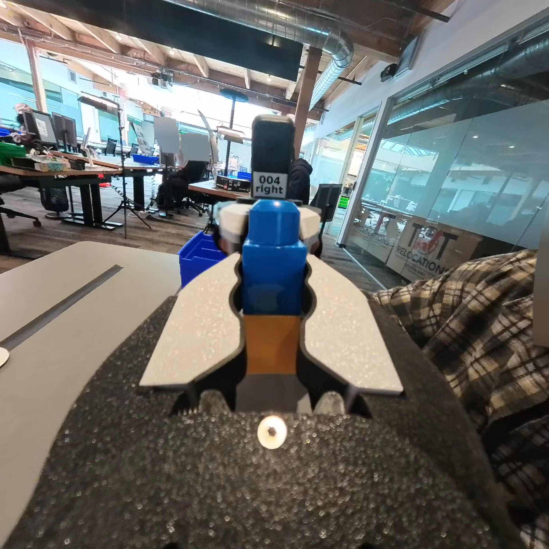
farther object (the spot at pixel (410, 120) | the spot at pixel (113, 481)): spot at pixel (410, 120)
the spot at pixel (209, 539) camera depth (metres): 0.04
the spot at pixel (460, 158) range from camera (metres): 2.43
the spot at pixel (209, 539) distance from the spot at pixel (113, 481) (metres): 0.02
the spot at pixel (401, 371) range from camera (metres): 0.07
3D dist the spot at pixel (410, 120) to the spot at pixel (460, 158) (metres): 1.13
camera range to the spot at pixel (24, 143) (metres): 2.42
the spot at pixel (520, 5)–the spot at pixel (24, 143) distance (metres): 4.59
